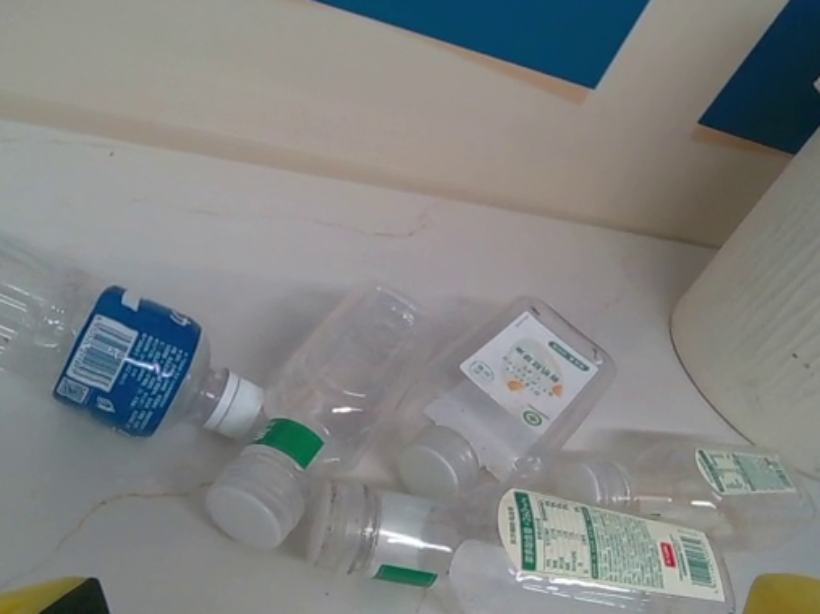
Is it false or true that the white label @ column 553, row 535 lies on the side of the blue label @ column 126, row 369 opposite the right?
False
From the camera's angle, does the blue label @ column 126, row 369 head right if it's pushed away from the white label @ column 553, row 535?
No
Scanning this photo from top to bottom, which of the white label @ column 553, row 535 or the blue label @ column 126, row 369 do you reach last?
The white label
